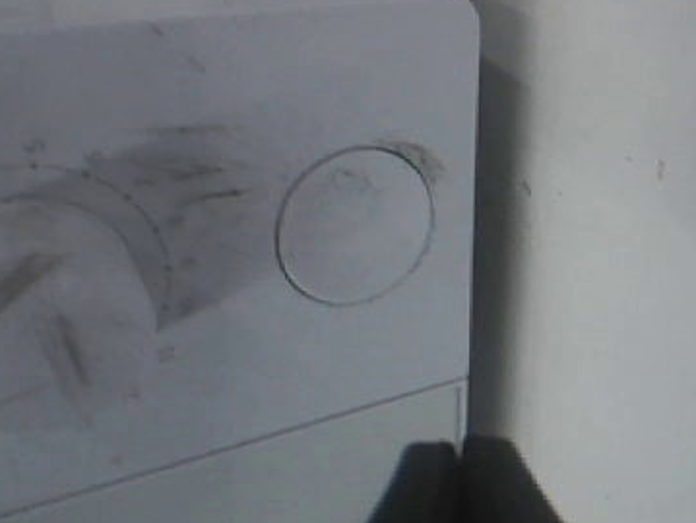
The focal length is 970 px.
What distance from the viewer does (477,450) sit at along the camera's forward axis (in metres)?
0.112

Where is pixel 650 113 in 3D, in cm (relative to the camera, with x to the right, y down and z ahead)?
(5.7, -2.8, 17.8)

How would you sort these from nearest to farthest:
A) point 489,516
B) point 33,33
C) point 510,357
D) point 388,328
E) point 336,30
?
point 489,516, point 33,33, point 336,30, point 388,328, point 510,357

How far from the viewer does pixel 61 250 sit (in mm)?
163

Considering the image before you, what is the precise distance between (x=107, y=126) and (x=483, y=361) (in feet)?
0.420

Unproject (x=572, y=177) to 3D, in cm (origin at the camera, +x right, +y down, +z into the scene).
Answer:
(4.9, -1.8, 20.7)

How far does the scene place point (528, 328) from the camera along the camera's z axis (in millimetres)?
236

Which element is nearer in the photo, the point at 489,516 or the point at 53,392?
the point at 489,516

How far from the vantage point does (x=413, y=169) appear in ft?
0.664

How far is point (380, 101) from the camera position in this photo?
19.3cm

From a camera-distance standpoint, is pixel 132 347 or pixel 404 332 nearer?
pixel 132 347

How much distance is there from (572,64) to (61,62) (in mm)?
99

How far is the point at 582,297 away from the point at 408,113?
57mm

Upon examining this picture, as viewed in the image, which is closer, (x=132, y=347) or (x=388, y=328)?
(x=132, y=347)

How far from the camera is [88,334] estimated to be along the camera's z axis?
0.558ft

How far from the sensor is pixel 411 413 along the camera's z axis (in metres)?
0.231

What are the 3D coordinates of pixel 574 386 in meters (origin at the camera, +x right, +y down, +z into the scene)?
(0.053, 0.029, 0.222)

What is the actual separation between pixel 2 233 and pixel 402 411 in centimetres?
10.3

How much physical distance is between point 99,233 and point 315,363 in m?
0.060

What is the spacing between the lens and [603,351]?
208 millimetres

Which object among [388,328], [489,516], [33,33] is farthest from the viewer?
[388,328]

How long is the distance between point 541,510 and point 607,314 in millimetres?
115

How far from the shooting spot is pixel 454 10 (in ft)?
0.632
